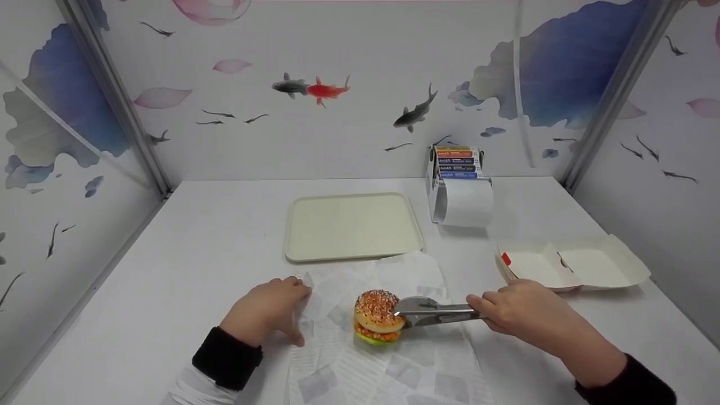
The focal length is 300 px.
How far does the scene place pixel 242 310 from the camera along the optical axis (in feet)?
1.387

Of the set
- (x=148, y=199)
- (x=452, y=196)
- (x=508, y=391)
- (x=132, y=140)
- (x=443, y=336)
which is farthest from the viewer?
(x=148, y=199)

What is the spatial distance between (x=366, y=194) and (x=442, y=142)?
0.256 m

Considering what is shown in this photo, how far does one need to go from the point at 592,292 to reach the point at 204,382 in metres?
0.668

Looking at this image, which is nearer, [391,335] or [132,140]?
[391,335]

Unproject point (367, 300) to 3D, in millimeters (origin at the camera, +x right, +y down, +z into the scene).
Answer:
(22, 165, 501)

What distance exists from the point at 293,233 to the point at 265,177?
0.258 meters

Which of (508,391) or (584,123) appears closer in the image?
(508,391)

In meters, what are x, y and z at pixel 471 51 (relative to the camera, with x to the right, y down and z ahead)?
(0.272, -0.349, 0.695)

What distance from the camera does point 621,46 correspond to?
691 millimetres

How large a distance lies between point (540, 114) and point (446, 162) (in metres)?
0.296

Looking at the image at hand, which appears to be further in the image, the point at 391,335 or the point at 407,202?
the point at 407,202

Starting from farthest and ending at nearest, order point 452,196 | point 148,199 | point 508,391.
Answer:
point 148,199 > point 452,196 > point 508,391

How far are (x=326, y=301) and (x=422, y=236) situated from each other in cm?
26.8

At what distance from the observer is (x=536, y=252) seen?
2.106 ft

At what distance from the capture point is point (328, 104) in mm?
766

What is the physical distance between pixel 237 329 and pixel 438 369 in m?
0.307

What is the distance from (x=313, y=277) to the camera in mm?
608

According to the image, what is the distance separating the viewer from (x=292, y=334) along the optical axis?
49.1cm

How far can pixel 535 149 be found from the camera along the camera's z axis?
2.771 feet

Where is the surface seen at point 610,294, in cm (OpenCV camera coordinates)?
(48.6, 17.6, 56.9)

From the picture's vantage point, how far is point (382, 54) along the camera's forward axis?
0.705m

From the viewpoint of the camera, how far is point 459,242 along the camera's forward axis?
0.687 m
